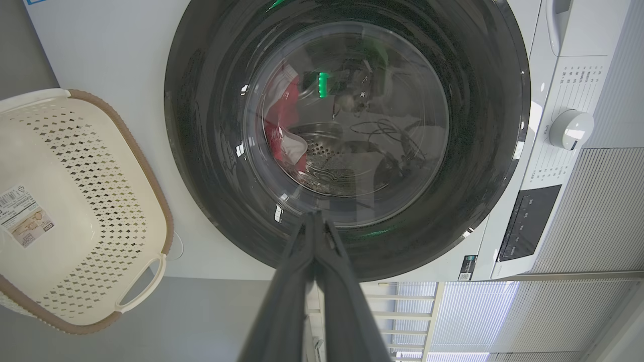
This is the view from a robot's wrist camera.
Operator: Estimate how far from the lens the surface at (49, 106) is. Measure in centimeters. Reply in plain English.
Robot: Along the camera's viewing axis, the surface at (49, 106) is 29 centimetres out.
Operator: is the surface at (168, 231) more distant from the lens than the surface at (509, 17)
Reply YES or NO.
Robot: YES
Operator: Checking: how far is the surface at (55, 98) from my camera right now, in centimeters? Reply in plain English.
Robot: The depth of the surface at (55, 98) is 25 centimetres.
